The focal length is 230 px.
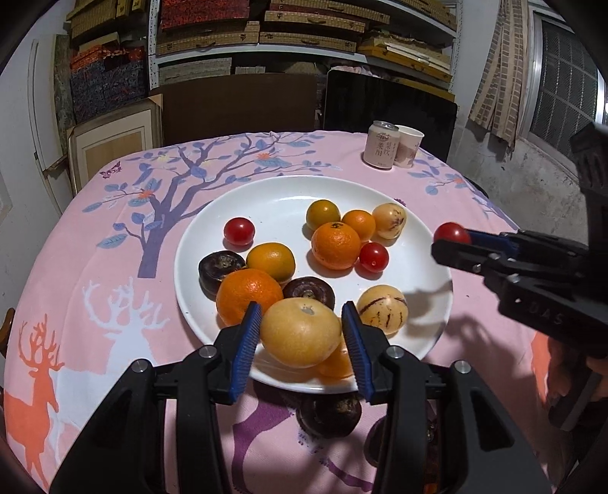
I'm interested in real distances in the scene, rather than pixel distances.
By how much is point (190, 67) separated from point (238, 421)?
1.38 m

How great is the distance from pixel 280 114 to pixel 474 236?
121.5cm

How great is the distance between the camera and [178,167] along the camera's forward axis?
379mm

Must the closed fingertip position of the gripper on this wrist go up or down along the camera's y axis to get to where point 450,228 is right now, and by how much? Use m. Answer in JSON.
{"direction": "up", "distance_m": 0.051}

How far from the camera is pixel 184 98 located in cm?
89.5

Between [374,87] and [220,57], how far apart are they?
0.84 m

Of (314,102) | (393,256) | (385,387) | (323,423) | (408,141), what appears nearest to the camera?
(385,387)

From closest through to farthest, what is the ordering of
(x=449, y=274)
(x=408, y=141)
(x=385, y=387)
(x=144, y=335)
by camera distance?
(x=385, y=387), (x=144, y=335), (x=449, y=274), (x=408, y=141)

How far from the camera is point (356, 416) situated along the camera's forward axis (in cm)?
12.0

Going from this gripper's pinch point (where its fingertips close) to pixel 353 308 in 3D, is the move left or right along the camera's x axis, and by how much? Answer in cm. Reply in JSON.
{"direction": "right", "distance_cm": 2.6}

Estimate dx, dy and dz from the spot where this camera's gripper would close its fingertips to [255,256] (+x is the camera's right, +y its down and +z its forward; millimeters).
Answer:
(-35, -30, 53)

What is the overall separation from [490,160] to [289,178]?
1596 millimetres

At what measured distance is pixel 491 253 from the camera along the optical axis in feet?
0.34

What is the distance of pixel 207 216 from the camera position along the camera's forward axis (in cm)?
22.9

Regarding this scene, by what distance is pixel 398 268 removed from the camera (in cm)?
22.9

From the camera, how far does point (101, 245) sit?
0.22 metres

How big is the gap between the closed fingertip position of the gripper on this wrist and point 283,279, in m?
0.06

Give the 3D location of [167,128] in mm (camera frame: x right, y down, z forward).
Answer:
(-688, -634, 948)

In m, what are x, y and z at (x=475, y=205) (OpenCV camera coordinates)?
(0.336, -0.086, 0.349)

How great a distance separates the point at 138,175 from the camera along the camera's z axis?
13.73 inches

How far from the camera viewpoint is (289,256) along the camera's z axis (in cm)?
19.3

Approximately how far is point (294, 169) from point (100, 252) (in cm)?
32.6

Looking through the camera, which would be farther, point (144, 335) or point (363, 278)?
point (363, 278)

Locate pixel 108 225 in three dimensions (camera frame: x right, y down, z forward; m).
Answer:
(-0.271, -0.035, 0.247)

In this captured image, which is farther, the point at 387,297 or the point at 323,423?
the point at 387,297

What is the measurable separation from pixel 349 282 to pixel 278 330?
0.13m

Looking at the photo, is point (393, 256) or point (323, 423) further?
point (393, 256)
